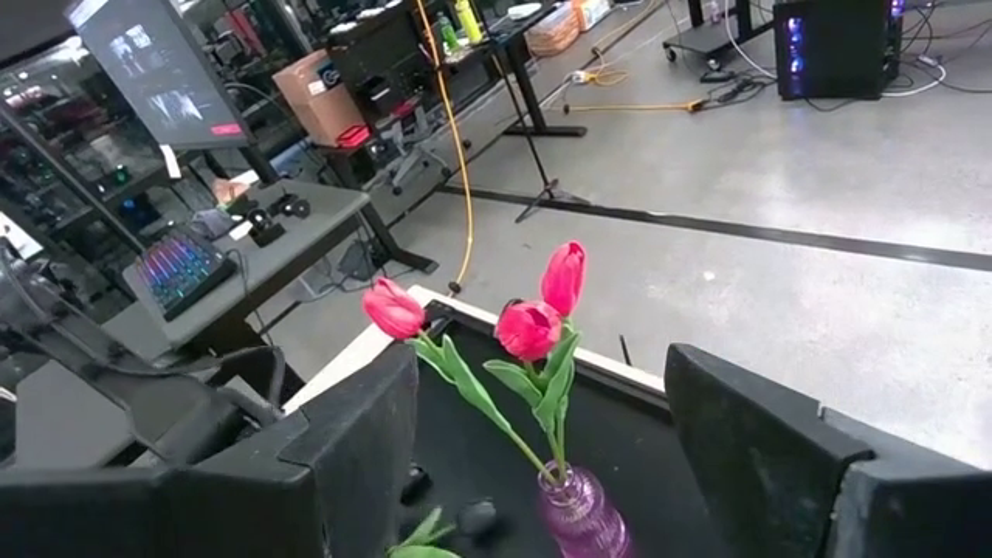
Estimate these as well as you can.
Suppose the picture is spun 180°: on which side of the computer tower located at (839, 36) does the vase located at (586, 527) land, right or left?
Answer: Right.
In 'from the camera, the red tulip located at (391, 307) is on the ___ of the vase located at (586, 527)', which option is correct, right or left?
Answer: Left.
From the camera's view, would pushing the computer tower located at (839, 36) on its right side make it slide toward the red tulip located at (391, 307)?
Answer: Yes.
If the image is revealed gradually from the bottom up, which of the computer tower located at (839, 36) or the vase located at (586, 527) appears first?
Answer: The vase.
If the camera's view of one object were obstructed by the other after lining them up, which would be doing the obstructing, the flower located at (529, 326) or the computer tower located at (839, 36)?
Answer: The flower.
